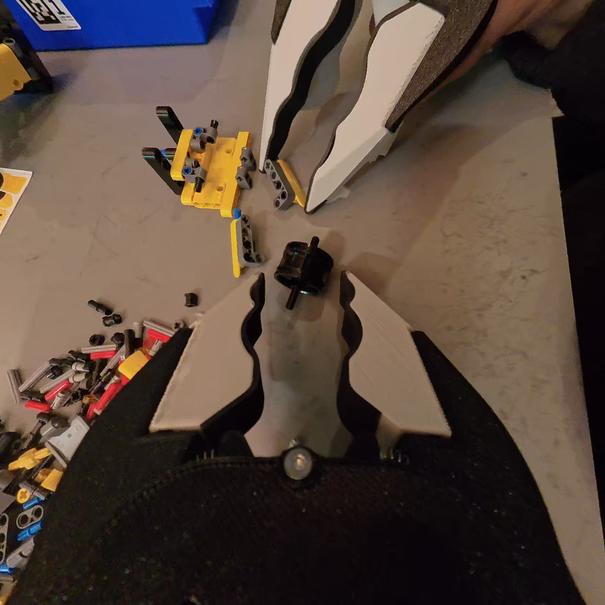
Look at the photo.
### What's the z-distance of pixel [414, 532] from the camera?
around 43 mm

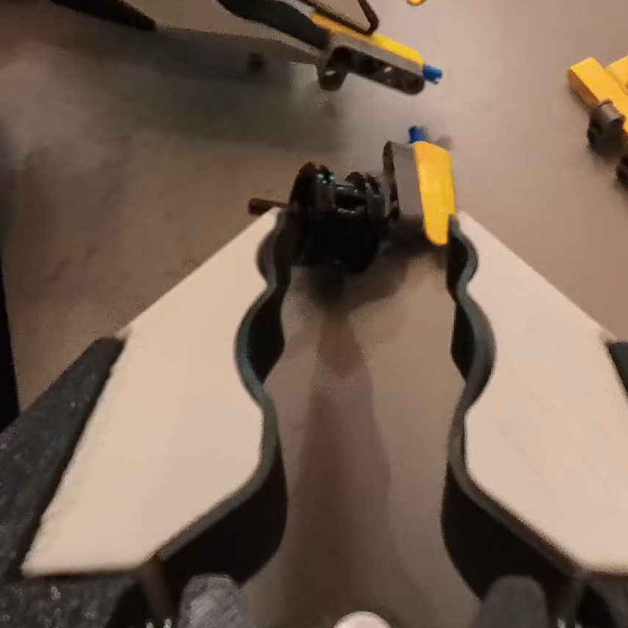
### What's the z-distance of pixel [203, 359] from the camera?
around 92 mm

